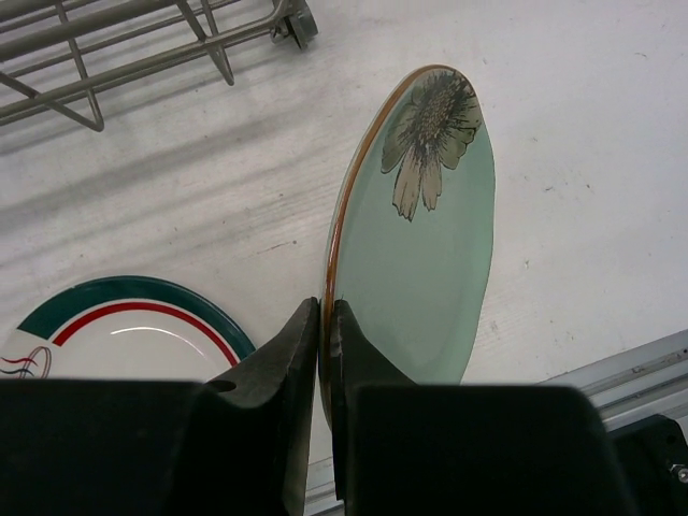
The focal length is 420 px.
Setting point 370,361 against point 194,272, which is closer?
point 370,361

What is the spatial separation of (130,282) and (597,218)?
1.079 feet

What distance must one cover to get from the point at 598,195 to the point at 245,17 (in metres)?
0.282

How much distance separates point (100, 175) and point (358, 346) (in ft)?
0.915

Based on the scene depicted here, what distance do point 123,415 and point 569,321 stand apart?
32.6 centimetres

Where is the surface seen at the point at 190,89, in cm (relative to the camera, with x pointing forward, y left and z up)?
(29.8, 11.0, 12.4)

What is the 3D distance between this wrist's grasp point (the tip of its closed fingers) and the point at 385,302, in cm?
5.0

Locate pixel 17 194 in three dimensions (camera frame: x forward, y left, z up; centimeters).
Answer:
(29.8, 23.4, 5.0)

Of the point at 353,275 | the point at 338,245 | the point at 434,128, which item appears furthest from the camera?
the point at 434,128

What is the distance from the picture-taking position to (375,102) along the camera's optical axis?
11.79 inches

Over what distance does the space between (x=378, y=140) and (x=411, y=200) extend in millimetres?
42

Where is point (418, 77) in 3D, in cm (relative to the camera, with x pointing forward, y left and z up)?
(16.5, -2.9, 7.3)

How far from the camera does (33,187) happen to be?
29.8 cm

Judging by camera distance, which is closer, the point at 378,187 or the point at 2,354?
the point at 378,187

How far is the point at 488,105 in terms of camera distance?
0.984 feet

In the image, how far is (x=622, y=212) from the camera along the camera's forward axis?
0.302 metres

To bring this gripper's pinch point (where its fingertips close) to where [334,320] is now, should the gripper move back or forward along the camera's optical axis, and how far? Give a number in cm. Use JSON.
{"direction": "back", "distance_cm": 2.4}

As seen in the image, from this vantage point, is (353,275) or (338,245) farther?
(353,275)

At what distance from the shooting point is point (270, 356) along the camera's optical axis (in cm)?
9.3

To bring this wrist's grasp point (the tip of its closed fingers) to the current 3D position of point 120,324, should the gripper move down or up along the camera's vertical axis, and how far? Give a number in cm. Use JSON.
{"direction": "down", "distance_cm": 2.5}

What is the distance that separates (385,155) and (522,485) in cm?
15.3

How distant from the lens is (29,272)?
11.77 inches

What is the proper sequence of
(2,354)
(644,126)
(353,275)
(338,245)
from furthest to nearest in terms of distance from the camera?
(644,126)
(2,354)
(353,275)
(338,245)

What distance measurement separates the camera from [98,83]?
23.0 centimetres

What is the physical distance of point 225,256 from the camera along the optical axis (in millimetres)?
300

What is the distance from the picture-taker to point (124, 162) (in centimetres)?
29.9

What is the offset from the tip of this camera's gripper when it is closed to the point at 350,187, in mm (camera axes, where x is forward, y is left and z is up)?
(2, -9, 44)
